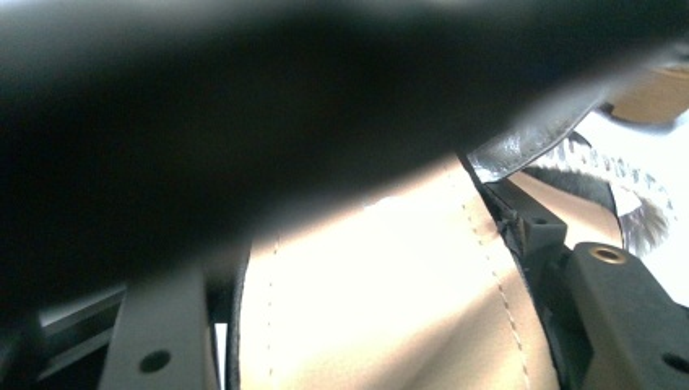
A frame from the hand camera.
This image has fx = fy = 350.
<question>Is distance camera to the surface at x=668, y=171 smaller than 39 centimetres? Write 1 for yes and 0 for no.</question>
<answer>1</answer>
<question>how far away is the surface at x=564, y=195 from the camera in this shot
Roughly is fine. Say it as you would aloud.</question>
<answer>Twenty-two centimetres</answer>
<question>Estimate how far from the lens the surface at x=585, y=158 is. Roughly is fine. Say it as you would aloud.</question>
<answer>Nineteen centimetres</answer>
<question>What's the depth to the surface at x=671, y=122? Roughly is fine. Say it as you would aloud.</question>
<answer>Twenty-nine centimetres</answer>
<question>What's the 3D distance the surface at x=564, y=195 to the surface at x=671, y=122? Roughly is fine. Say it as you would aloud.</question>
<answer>Sixteen centimetres</answer>
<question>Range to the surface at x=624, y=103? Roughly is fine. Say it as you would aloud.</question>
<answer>Twenty-six centimetres</answer>
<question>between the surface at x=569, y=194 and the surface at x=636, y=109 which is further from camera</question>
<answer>The surface at x=636, y=109</answer>
